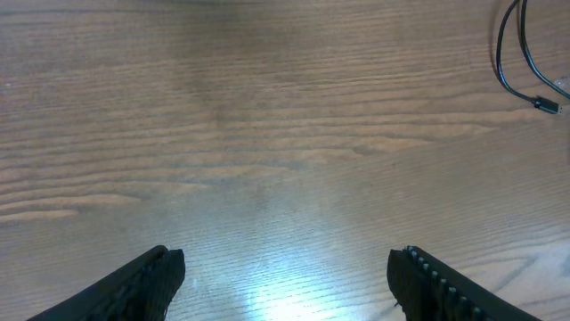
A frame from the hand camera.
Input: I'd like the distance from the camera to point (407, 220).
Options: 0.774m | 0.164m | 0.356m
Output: 0.356m
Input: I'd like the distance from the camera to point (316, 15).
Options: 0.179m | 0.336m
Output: 0.336m
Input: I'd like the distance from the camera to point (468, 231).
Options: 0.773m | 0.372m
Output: 0.372m
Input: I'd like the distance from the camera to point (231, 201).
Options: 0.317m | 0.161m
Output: 0.317m
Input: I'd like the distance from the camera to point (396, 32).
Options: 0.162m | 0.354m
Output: 0.354m
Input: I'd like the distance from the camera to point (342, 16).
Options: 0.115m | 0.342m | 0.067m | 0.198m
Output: 0.342m
